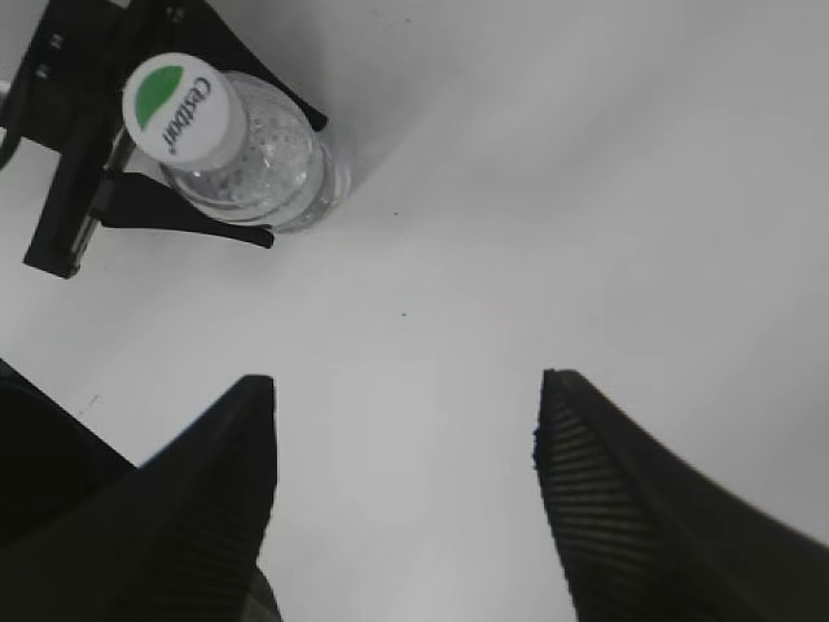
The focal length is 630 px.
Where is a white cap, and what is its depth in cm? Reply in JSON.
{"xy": [185, 117], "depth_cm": 18.0}
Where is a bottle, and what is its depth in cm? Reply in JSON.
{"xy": [235, 145], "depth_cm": 19.4}
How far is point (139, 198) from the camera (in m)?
0.265
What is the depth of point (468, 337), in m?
0.363
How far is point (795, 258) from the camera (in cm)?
36.0
